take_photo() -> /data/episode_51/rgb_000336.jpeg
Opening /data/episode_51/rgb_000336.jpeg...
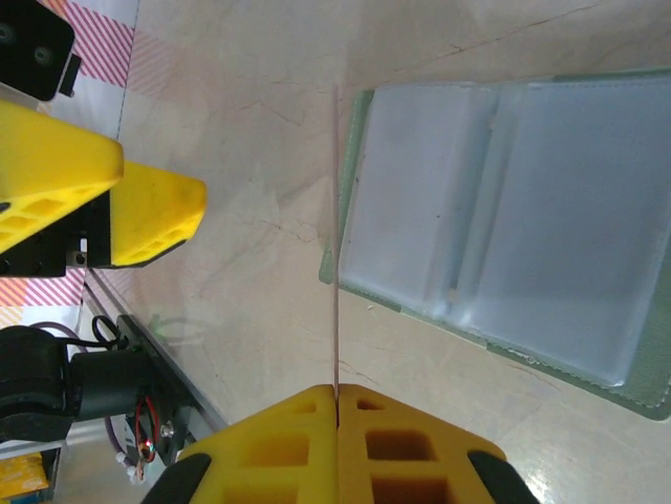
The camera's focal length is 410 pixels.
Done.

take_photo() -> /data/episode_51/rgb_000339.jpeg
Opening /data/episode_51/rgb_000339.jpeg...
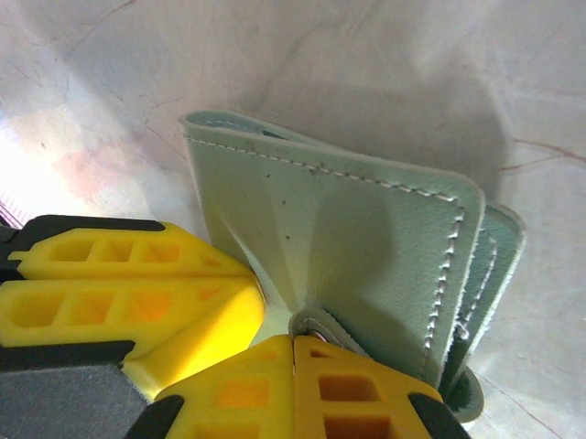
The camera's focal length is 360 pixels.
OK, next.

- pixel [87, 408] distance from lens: 0.078 meters.
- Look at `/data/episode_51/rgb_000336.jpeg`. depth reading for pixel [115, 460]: 0.480 meters.
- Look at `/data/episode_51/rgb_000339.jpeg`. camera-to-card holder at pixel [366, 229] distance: 0.066 meters.
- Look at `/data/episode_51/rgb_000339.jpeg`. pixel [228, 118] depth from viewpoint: 0.093 meters.
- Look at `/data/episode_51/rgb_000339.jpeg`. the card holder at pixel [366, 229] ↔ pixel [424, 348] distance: 0.027 meters.
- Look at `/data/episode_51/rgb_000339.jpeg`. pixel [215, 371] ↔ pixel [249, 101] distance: 0.062 meters.
